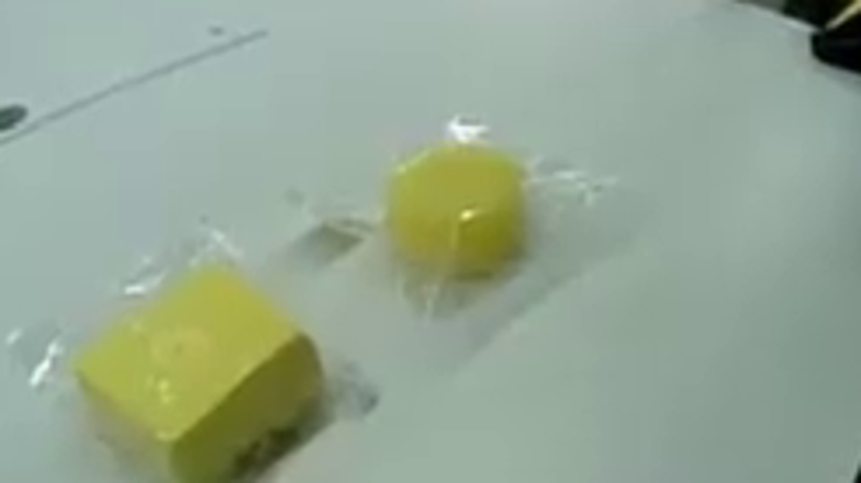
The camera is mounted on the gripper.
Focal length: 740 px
Prompt: Confirm or deny: the round block seen at <456, 208> is wider than 10 cm.
Response: No

Prompt: Which is farther from the spot the photo was taken from, the round block seen at <456, 208> or the square block seen at <194, 376>?
Response: The round block

Prompt: Find the depth of the white table seen at <530, 43>. A rough figure will do.
Response: 65 cm

